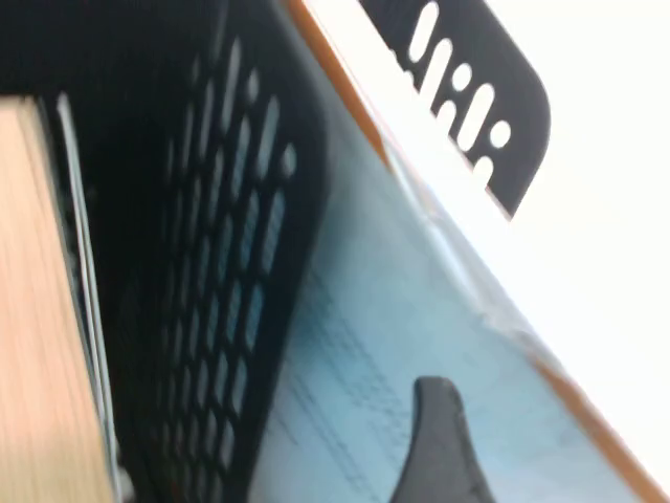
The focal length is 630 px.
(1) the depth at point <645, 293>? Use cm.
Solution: Roughly 70.9 cm
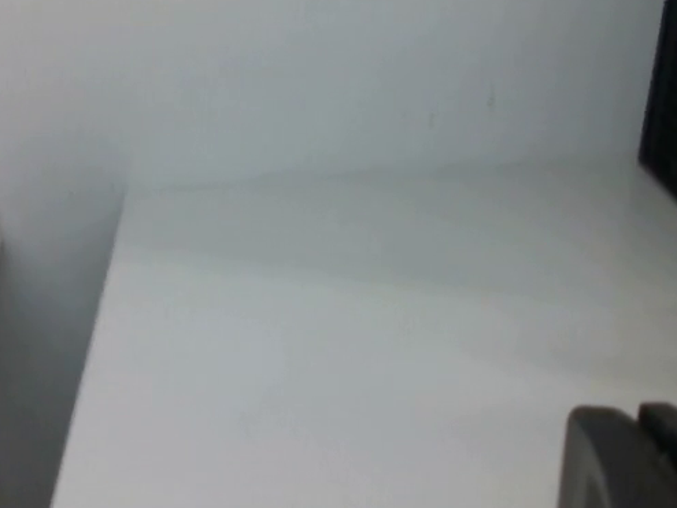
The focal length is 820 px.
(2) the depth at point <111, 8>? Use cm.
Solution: Roughly 54.9 cm
